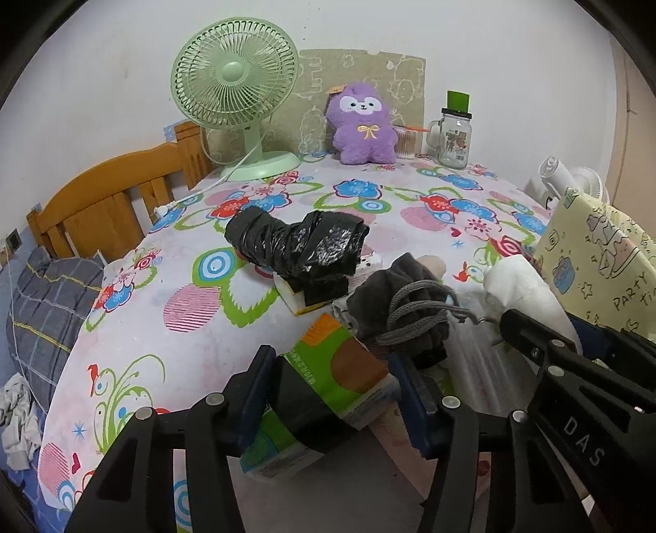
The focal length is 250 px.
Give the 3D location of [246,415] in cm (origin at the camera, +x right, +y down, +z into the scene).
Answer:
(-2.7, 4.1, 7.0)

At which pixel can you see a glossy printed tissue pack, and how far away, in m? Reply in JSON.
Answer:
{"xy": [340, 377], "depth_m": 0.092}

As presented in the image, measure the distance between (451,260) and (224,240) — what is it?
239 millimetres

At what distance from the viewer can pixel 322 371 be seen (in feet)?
0.316

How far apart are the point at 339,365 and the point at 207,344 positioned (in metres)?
0.111

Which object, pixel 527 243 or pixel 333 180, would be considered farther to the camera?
pixel 333 180

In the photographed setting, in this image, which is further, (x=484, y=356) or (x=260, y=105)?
(x=260, y=105)

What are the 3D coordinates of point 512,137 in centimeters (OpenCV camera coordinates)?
(57.3, -47.1, 53.7)

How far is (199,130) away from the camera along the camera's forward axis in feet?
1.478

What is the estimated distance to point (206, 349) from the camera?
15.7 cm

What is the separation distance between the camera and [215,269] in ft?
0.735

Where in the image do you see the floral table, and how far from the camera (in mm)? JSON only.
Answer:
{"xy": [197, 328], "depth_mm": 171}

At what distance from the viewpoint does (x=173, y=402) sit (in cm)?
12.5

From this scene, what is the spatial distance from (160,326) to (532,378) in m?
0.272

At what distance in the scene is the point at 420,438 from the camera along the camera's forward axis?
0.066m

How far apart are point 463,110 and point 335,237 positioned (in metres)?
0.525

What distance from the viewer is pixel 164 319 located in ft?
0.579

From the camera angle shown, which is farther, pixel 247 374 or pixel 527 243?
pixel 527 243

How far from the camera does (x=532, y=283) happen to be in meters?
0.114
